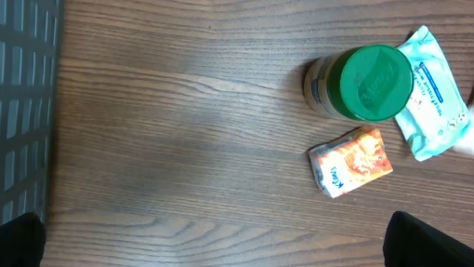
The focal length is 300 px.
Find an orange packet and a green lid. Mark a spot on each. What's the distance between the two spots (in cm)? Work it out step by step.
Orange packet: at (348, 160), depth: about 31.6 cm
Green lid: at (369, 77), depth: about 23.8 cm
Difference across the image: about 7.8 cm
Depth difference = 31.6 - 23.8 = 7.8 cm
Total distance = sqrt(difference across the image^2 + depth difference^2) = sqrt(7.8^2 + 7.8^2) = 11.0 cm
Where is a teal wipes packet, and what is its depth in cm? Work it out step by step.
Position in the image: (431, 119)
Opposite edges: (402, 45), (446, 149)
Apparent size = sqrt((446 - 402)^2 + (149 - 45)^2) = 113 px
True size: about 12.3 cm
Distance = focal length * true size / apparent size = 300 * 12.3 / 113 = 32.7 cm
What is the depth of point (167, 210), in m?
0.339
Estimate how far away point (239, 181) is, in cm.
34.1
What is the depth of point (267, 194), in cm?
34.4
